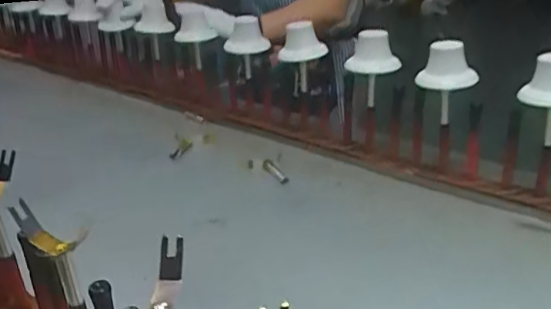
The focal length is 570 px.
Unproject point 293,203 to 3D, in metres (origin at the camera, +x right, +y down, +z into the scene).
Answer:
(0.034, 0.093, 1.078)

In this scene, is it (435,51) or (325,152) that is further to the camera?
(325,152)

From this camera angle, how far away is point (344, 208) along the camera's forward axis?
1049 millimetres

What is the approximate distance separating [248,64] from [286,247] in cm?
66.0

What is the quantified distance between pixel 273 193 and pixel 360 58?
362 mm

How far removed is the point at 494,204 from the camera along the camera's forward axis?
97.6cm

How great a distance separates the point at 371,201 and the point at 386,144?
145 mm

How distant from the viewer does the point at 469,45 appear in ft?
3.245

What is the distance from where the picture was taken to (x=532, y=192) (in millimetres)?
959

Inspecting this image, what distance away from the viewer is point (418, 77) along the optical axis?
102.1cm

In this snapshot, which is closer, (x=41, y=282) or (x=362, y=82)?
(x=41, y=282)

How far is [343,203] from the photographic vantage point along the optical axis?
1073mm

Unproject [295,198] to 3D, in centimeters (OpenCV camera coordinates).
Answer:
(3.9, 8.5, 109.0)

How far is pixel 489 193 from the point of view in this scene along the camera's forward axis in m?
0.997

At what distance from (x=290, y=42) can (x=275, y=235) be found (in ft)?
1.506

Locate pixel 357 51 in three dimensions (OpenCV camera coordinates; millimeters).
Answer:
(173, -219, 1198)

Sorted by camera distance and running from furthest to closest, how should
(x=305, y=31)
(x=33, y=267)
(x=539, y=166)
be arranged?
(x=305, y=31) → (x=539, y=166) → (x=33, y=267)

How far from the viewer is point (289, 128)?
1.455m

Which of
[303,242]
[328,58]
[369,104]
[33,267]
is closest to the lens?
[33,267]

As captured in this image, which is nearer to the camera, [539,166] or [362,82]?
[539,166]

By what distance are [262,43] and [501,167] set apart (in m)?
0.860

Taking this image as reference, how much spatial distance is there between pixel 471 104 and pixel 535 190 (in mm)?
181

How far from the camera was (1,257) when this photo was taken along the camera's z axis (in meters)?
0.705
